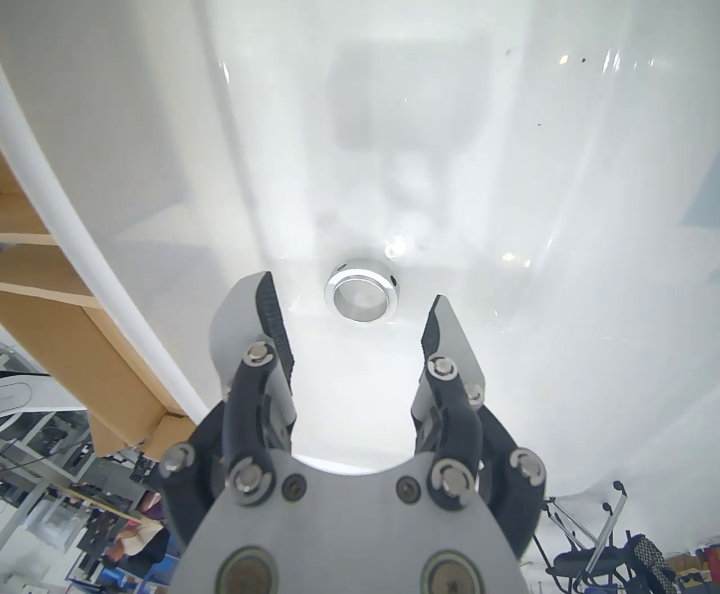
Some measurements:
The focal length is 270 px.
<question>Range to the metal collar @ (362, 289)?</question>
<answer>Close to 7.0 in.</answer>
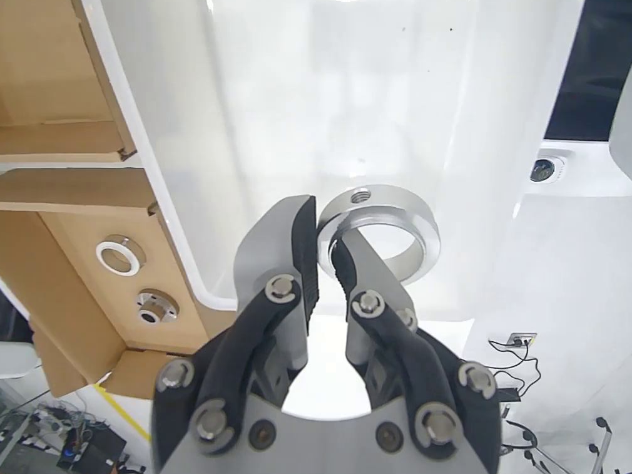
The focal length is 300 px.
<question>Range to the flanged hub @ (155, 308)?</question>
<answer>Close to 14.4 in.</answer>
